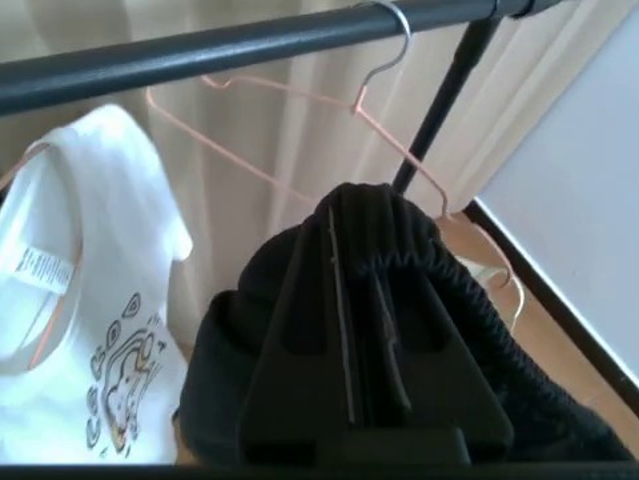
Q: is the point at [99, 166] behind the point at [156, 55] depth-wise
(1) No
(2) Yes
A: (2) Yes
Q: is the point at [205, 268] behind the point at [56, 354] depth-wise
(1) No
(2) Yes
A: (2) Yes
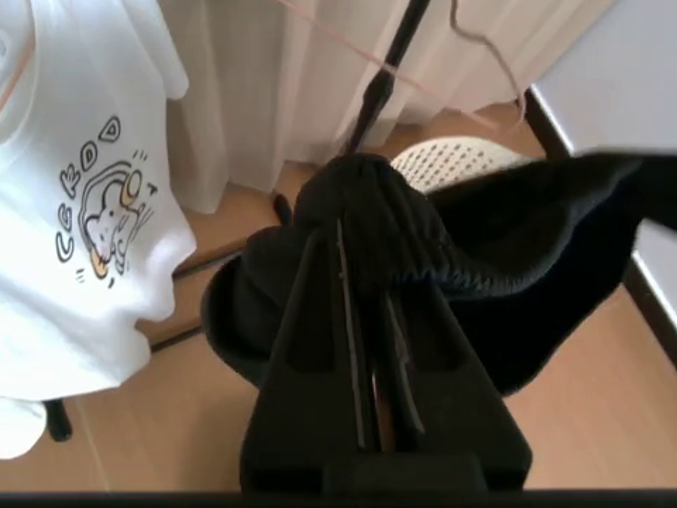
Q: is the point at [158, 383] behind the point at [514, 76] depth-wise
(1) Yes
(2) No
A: (2) No
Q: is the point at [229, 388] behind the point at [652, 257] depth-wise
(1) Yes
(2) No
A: (2) No
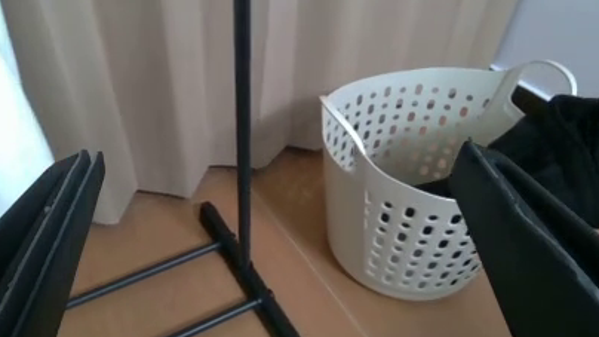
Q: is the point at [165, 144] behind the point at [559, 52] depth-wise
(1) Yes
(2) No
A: (2) No
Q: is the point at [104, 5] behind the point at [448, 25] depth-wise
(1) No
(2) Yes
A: (1) No
